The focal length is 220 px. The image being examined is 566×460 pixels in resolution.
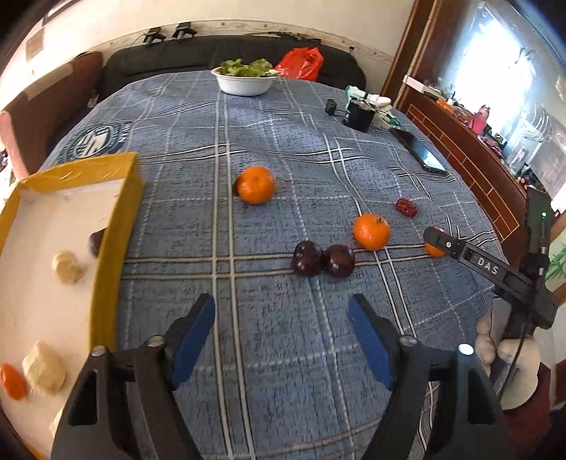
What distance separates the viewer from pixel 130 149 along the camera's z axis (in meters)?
0.238

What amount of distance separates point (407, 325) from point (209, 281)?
179 mm

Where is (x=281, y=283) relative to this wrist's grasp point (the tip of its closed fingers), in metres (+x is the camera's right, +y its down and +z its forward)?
(-0.001, 0.002, 0.042)

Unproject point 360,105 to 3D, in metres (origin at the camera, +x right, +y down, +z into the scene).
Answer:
(0.149, -0.252, 0.340)

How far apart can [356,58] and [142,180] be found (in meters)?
1.796

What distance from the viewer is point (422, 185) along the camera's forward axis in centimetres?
30.1

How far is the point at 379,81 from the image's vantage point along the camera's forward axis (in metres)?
1.324

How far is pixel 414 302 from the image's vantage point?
0.182 metres

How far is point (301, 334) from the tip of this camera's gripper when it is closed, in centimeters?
4.5

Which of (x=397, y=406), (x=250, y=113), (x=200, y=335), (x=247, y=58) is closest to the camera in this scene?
(x=397, y=406)

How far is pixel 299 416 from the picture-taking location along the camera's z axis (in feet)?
0.367

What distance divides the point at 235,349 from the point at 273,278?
6.5cm

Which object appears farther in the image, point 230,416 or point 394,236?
point 394,236

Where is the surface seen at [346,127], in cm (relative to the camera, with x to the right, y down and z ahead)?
(11.7, -20.2, 34.9)

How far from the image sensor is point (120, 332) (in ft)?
0.391

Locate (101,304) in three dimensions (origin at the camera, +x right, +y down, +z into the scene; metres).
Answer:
(-0.118, 0.043, 0.101)

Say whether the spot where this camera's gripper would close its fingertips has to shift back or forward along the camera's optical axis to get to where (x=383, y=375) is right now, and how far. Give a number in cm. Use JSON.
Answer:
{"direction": "back", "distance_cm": 6.7}

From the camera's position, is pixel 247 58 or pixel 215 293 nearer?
pixel 215 293

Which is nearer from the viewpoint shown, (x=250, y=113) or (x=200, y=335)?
(x=200, y=335)

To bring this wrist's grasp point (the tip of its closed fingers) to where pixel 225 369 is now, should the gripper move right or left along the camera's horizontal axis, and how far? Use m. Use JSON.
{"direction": "left", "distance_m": 0.038}

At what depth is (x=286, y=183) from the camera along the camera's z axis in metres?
0.234

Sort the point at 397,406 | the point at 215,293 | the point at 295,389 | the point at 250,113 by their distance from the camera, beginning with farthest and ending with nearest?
1. the point at 250,113
2. the point at 215,293
3. the point at 295,389
4. the point at 397,406

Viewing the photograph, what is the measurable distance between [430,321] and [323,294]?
0.396 feet

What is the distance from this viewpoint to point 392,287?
0.617 ft

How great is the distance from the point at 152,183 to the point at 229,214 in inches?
4.04

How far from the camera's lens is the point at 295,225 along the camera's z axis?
0.211 m

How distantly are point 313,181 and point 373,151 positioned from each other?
6.99 inches
